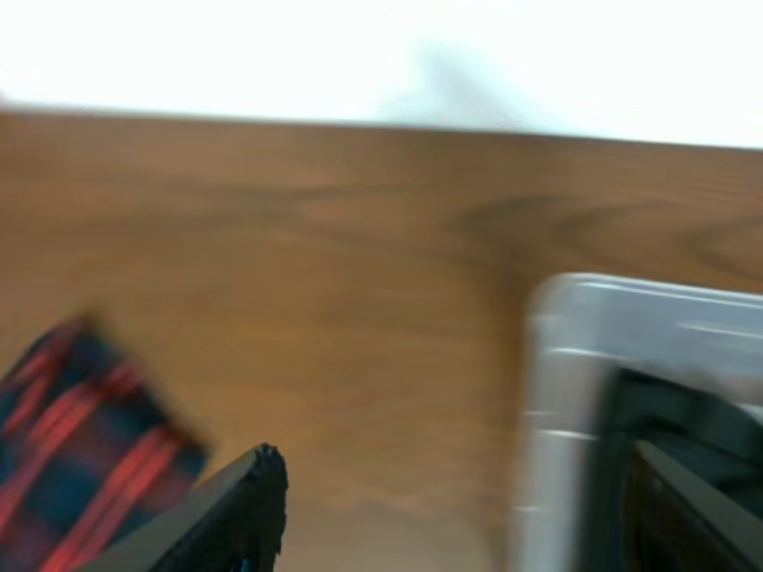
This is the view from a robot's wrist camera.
Q1. What is the lateral distance, with direction, from the gripper tips to the plaid garment @ (67,459)?
a: right 29.6 cm b: left 29.6 cm
A1. b

Q2. In the approach direction, what's the distance between the fingertips and the plaid garment @ (67,459)?
a: 46.7 cm b: 23.2 cm c: 93.9 cm
A2. b

